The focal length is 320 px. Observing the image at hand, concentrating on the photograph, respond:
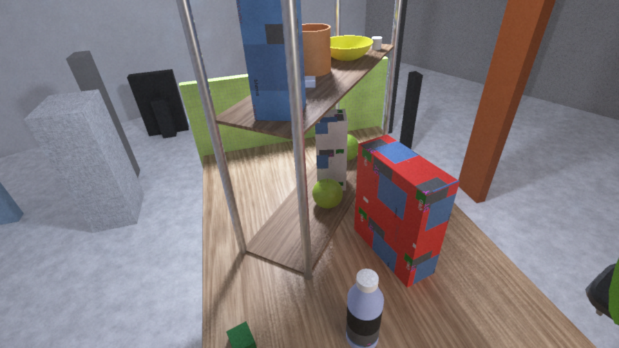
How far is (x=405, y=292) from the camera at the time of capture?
0.59m

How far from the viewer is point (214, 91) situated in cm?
91.5

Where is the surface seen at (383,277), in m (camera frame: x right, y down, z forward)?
(0.142, 0.198, 0.623)

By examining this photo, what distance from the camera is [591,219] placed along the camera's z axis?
192.3 centimetres

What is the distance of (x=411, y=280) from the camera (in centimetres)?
59.3

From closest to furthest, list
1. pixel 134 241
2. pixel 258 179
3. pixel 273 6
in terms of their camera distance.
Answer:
pixel 273 6
pixel 258 179
pixel 134 241

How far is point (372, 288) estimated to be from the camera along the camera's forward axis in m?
0.44

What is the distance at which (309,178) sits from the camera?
2.897 ft

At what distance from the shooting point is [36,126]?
5.237 feet

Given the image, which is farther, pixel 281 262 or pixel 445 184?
pixel 281 262

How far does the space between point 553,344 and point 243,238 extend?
556 mm

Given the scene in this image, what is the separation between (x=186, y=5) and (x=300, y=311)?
0.50 meters

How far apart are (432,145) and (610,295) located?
255.5cm

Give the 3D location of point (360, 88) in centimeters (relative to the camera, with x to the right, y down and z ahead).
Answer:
(16.1, -27.2, 102.7)

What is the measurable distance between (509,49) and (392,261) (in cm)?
152.6

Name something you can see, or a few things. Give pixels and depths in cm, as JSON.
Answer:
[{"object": "bottle", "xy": [364, 311], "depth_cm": 45.0}, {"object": "bowl", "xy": [349, 43], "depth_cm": 77.4}, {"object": "box", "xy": [332, 146], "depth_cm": 75.8}, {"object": "mug", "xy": [316, 49], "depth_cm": 62.2}]

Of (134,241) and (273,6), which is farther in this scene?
(134,241)

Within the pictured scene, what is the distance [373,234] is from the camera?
25.76 inches
